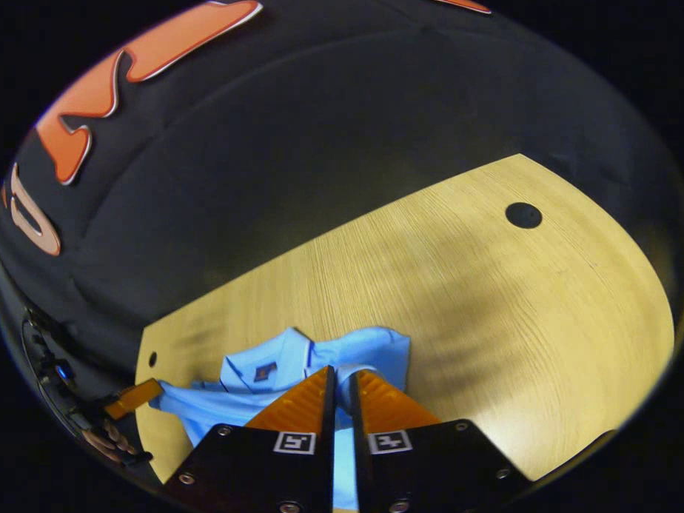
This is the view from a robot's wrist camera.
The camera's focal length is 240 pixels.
Give the pixel coordinates of the shirt. Don't guess: give "N/A" if it isn't shown.
=> <320, 357>
Give the pixel coordinates of the collar. Don't guess: give "N/A" if it isn't shown.
=> <276, 364>
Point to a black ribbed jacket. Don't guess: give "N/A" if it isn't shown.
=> N/A
